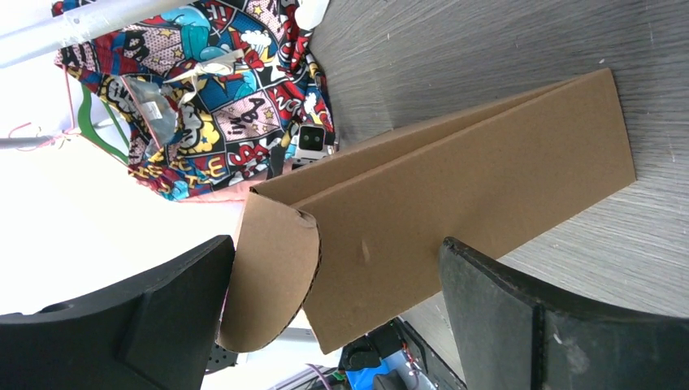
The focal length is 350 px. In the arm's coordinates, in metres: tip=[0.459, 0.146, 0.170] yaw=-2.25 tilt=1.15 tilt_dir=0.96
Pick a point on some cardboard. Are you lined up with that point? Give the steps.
Cardboard: at (477, 176)
Where the gripper would land, going straight down: (600, 137)
Offset right in the picture: about 0.006 m, after correcting for the viewing angle (in raw pixels, the point is left of the landing spot)
Offset up in the picture: about 0.019 m, after correcting for the viewing angle (in raw pixels, the point is below the landing spot)
Picture right, in the arm's axes = (cos(yaw), sin(yaw)) = (cos(-2.25), sin(-2.25)) = (-0.628, -0.778)
Picture up, in the arm's axes = (-sin(yaw), cos(yaw)) = (0.778, -0.628)
Move = offset right * picture right + offset up * picture up = 0.006 * (-0.628, -0.778) + 0.019 * (0.778, -0.628) = (0.011, -0.017) m
Target = tip + move = (0.459, 0.146) + (0.011, -0.017) = (0.470, 0.129) m
Length of the move = sqrt(0.011^2 + (-0.017)^2) = 0.02025 m
Lined up (within 0.02 m)? 0.02025 >= 0.02, so no
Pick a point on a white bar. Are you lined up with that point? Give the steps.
White bar: at (20, 50)
Where the gripper would land, going straight down: (600, 137)
Offset right in the picture: about -0.282 m
Offset up in the picture: about -0.027 m, after correcting for the viewing angle (in raw pixels, the point is above the landing spot)
Picture right, in the arm's axes = (cos(yaw), sin(yaw)) = (cos(-2.25), sin(-2.25)) = (-0.628, -0.778)
Picture up, in the arm's axes = (-sin(yaw), cos(yaw)) = (0.778, -0.628)
Move = offset right * picture right + offset up * picture up = -0.282 * (-0.628, -0.778) + (-0.027) * (0.778, -0.628) = (0.156, 0.236) m
Target = tip + move = (0.459, 0.146) + (0.156, 0.236) = (0.615, 0.382) m
Length of the move = sqrt(0.156^2 + 0.236^2) = 0.283 m
Lined up (within 0.02 m)? 0.283 >= 0.02, so no
